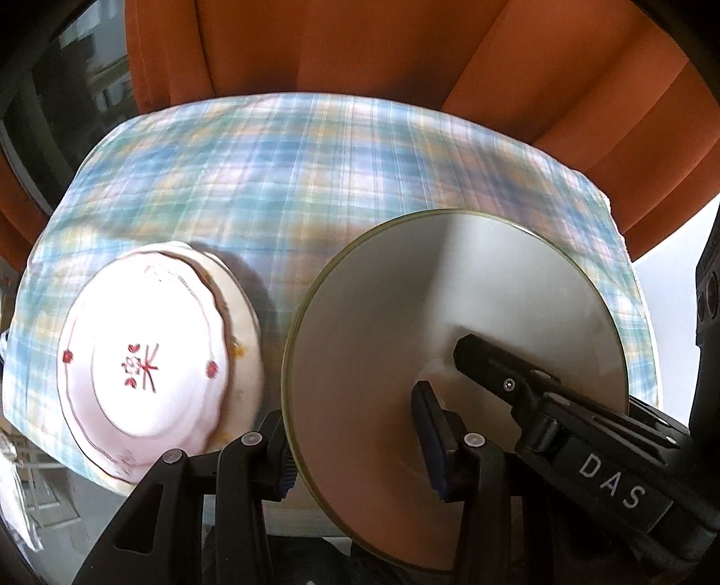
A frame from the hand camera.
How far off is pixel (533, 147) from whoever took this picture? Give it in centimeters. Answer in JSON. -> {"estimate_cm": 42.8}
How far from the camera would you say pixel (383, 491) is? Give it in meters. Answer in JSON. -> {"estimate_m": 0.090}
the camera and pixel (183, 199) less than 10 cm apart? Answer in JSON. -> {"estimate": false}
